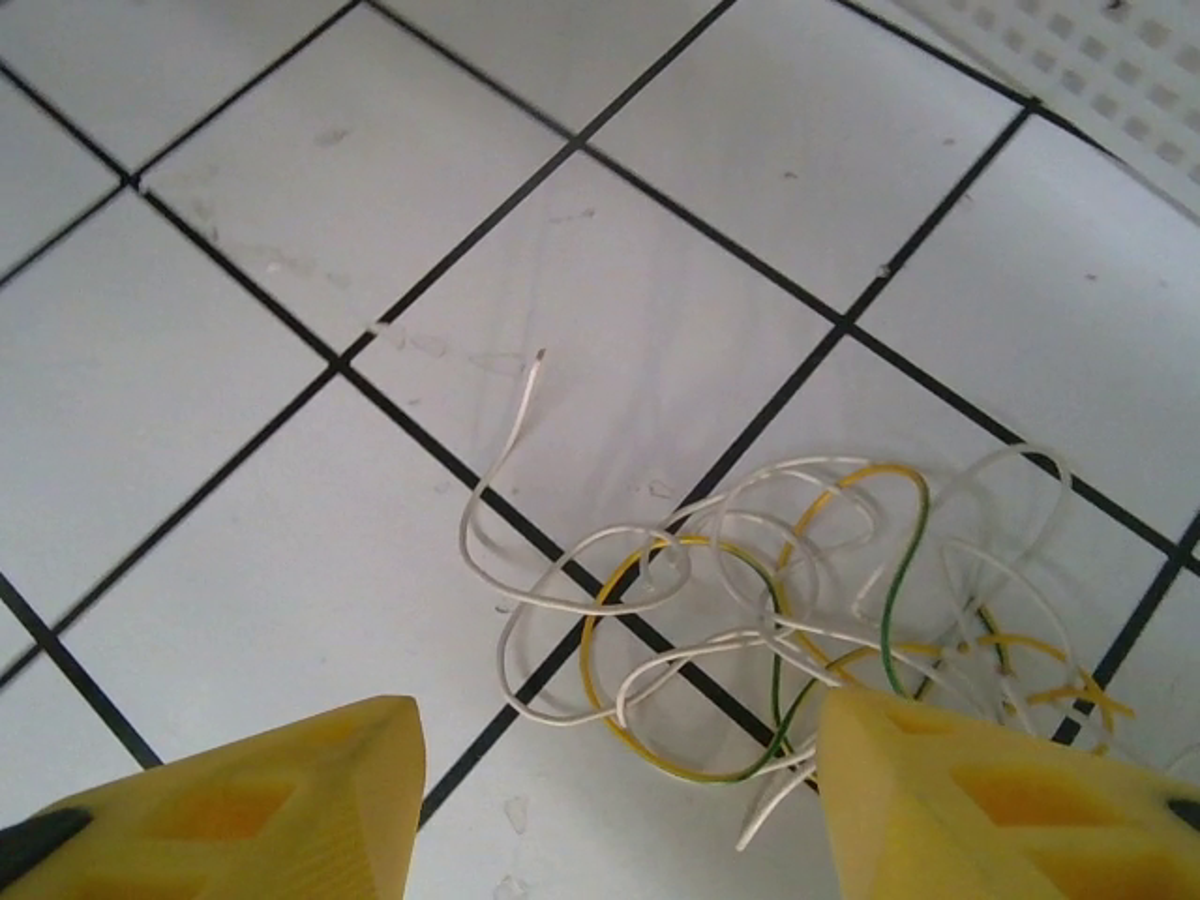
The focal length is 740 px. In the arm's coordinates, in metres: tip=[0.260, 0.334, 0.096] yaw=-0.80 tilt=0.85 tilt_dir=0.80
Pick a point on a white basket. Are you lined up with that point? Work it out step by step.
White basket: pixel (1110, 64)
Where the gripper would land if lowered straight down: (627, 745)
Offset right in the picture ≈ 0.131 m
Offset up in the picture ≈ 0.161 m
Picture right, in the arm's axes = (cos(yaw), sin(yaw)) = (cos(-0.80), sin(-0.80)) = (0.697, -0.717)
Picture up, in the arm's axes = (-sin(yaw), cos(yaw)) = (0.717, 0.697)
Move = offset right × picture right + offset up × picture up = 0.131 × (0.697, -0.717) + 0.161 × (0.717, 0.697) = (0.207, 0.018) m
Target = tip + move = (0.260, 0.334) + (0.207, 0.018) = (0.467, 0.352) m
Length of the move = √(0.207² + 0.018²) = 0.208 m
Lined up (within 0.02 m)? 0.208 ≥ 0.02, so no
